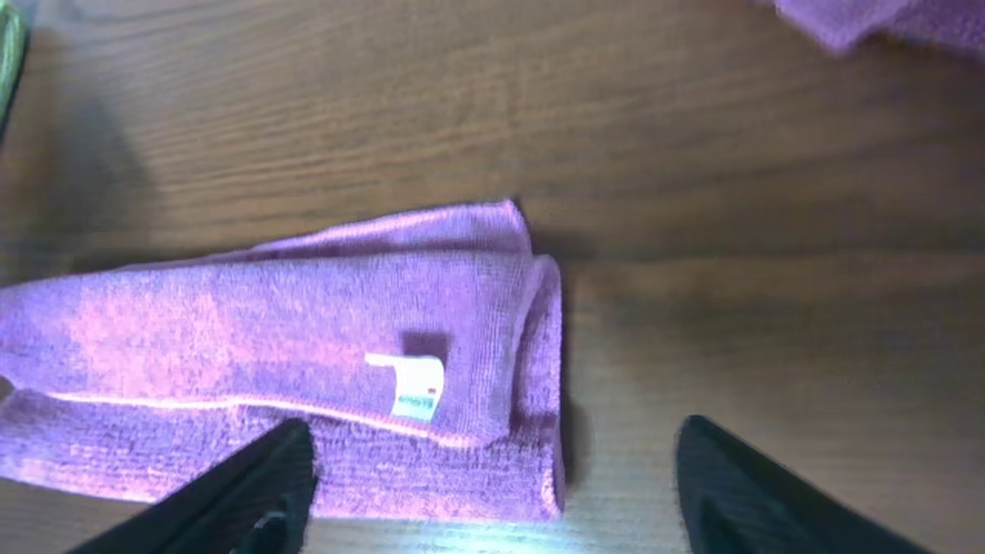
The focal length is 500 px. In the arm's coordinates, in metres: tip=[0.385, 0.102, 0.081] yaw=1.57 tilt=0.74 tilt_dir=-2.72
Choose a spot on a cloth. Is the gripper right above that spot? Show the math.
Cloth: pixel (165, 356)
Going straight down, the gripper lands at: (578, 429)
Offset right in the image ≈ -0.179 m
Offset up in the image ≈ 0.028 m
Image right, in the arm's axes = (cos(yaw), sin(yaw)) = (cos(1.57), sin(1.57)) = (0.001, 1.000)
Image up, in the arm's axes = (-sin(yaw), cos(yaw)) = (-1.000, 0.001)
Move = offset right × image right + offset up × image up = -0.179 × (0.001, 1.000) + 0.028 × (-1.000, 0.001) = (-0.028, -0.179) m
New position = tip + move = (0.385, 0.102) + (-0.028, -0.179) = (0.357, -0.077) m
Length of the move = √((-0.028)² + (-0.179)²) = 0.181 m
Lined up (within 0.02 m)? 0.181 ≥ 0.02, so no
